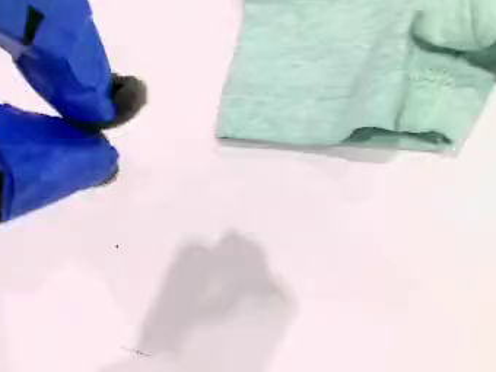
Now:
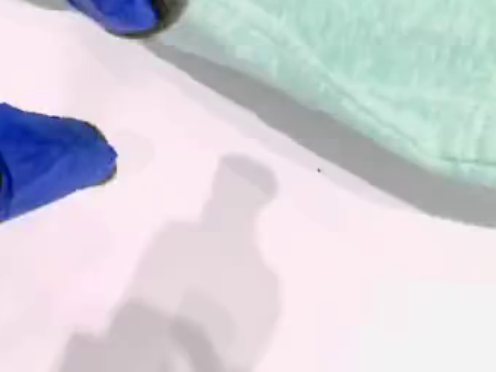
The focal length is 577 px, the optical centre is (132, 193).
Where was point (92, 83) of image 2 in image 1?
out of view
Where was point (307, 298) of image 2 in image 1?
out of view
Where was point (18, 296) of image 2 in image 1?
out of view
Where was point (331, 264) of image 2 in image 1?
out of view
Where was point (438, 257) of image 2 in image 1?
out of view
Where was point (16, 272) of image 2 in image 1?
out of view
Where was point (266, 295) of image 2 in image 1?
out of view
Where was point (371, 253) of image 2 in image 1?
out of view
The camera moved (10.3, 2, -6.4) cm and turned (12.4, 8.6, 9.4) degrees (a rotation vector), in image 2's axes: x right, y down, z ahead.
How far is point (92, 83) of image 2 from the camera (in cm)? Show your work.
In image 1: out of view, so can't triangulate
Estimated depth ≈ 17.9 cm
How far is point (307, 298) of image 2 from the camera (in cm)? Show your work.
In image 1: out of view, so can't triangulate
Estimated depth ≈ 13.1 cm
